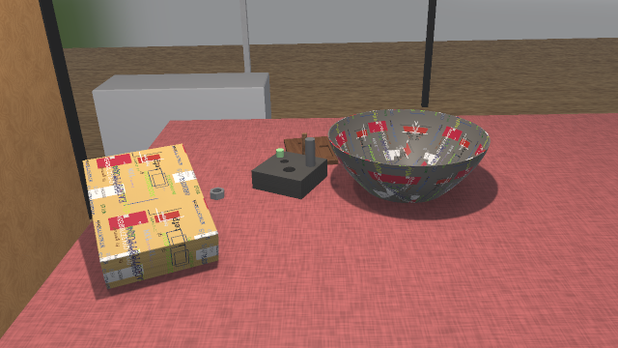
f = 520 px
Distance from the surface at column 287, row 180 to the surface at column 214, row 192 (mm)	105
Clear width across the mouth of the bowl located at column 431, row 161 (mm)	224
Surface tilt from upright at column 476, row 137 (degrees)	22
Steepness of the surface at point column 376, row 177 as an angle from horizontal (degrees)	60
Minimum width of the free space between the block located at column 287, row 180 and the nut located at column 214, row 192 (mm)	43
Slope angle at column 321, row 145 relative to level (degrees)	6
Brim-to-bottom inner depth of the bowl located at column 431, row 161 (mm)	77
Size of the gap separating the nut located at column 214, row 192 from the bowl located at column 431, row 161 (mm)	166
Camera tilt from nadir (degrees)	65
